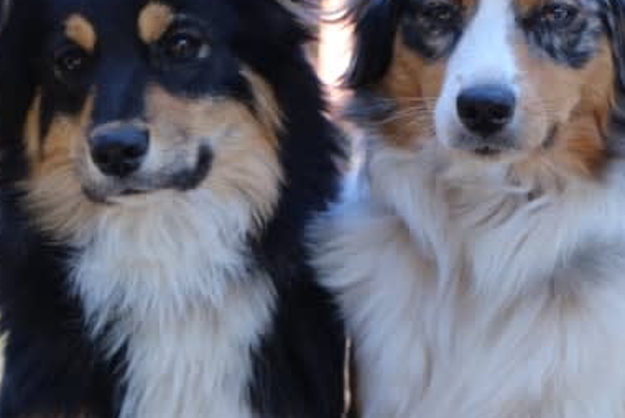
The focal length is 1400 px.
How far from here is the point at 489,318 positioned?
7.85 ft

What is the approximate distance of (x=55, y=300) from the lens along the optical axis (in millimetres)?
2330

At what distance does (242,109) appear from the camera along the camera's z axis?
94.2 inches

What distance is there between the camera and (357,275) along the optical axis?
2437mm

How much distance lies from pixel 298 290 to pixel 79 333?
15.0 inches

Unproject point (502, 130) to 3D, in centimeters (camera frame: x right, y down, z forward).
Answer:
(31, -13, 226)

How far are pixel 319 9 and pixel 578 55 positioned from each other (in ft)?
1.55

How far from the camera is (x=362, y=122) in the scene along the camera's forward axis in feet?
8.30

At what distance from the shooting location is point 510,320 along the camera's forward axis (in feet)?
7.83

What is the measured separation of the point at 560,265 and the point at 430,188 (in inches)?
10.3

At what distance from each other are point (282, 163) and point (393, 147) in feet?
0.68

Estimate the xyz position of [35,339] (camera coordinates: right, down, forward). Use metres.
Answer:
(-0.45, 0.21, 2.28)

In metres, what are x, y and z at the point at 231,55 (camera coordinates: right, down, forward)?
(-0.14, -0.26, 2.39)

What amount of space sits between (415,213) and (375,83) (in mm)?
253

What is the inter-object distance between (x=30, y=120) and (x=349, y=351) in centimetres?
69

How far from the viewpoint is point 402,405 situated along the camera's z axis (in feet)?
7.64

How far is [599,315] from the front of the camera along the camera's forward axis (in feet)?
7.66

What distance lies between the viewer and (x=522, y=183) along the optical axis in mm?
2430
